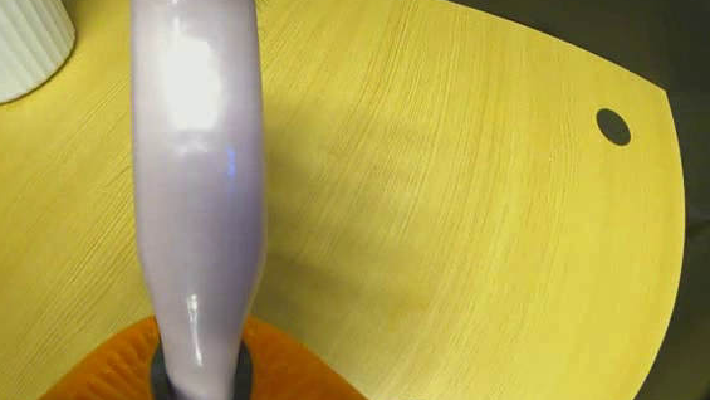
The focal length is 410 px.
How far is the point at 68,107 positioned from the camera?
0.929 ft

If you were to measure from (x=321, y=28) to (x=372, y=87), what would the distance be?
0.290 feet

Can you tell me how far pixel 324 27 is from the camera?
35.2cm

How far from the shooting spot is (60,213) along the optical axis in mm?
246

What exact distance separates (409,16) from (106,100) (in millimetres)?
316

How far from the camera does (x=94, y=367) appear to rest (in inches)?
3.47

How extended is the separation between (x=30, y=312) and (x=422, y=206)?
299mm

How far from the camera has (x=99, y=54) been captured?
0.314m

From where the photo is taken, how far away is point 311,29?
34.7 centimetres

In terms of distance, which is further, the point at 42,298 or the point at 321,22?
the point at 321,22

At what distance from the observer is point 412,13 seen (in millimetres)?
383

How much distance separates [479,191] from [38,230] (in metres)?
0.344

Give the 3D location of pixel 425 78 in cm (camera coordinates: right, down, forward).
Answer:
(6.9, -11.6, 34.6)

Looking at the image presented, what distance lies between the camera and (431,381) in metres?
0.249

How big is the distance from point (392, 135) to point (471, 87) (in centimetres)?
10.7

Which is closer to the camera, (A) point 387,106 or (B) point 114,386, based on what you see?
(B) point 114,386

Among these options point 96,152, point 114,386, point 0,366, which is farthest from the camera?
point 96,152

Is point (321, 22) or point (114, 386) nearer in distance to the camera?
point (114, 386)

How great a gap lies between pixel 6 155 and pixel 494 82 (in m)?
0.462

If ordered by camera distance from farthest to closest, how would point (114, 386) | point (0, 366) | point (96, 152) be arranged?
point (96, 152) > point (0, 366) > point (114, 386)

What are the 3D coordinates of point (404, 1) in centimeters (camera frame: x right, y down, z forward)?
(7.1, -23.0, 38.9)

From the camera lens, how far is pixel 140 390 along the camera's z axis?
8.6 cm

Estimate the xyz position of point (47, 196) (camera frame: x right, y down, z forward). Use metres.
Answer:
(-0.237, 0.003, 0.248)
